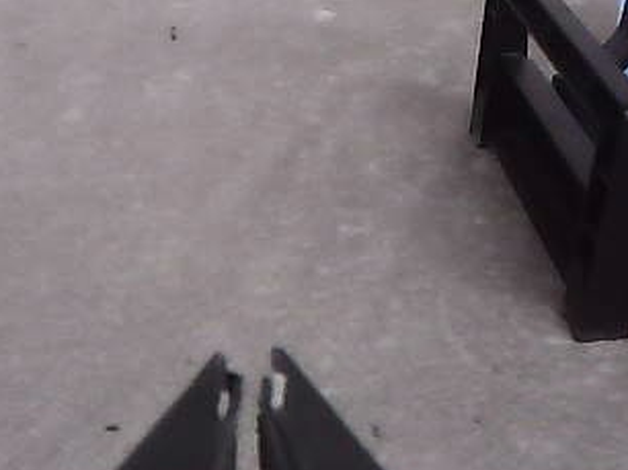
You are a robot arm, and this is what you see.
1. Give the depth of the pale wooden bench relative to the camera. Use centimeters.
No pale wooden bench in this image
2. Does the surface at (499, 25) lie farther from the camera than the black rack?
Yep
